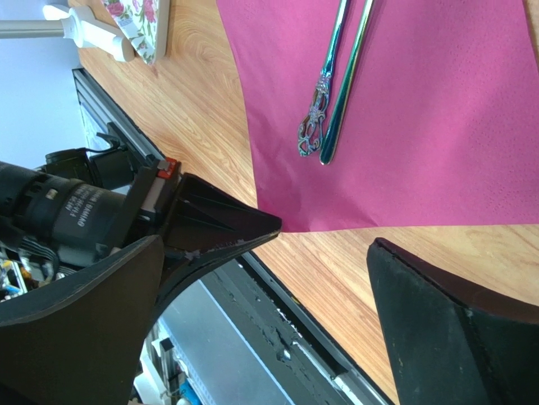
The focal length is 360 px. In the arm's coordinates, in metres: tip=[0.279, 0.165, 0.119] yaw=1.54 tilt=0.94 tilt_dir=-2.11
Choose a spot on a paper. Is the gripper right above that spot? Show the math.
Paper: at (445, 161)
Where the gripper would land: (408, 174)
Offset right in the image ≈ 0.020 m
Offset up in the image ≈ 0.015 m
Image right, in the arm's axes = (cos(yaw), sin(yaw)) = (cos(1.54), sin(1.54)) = (0.031, 1.000)
Image up, in the arm's axes = (-sin(yaw), cos(yaw)) = (-1.000, 0.031)
Move = offset right × image right + offset up × image up = 0.020 × (0.031, 1.000) + 0.015 × (-1.000, 0.031) = (-0.014, 0.020) m
Goal = tip + move = (0.279, 0.165) + (-0.014, 0.020) = (0.265, 0.185) m
Distance to move = √((-0.014)² + 0.020²) = 0.024 m
Lined up (within 0.02 m)? 0.024 ≥ 0.02, so no
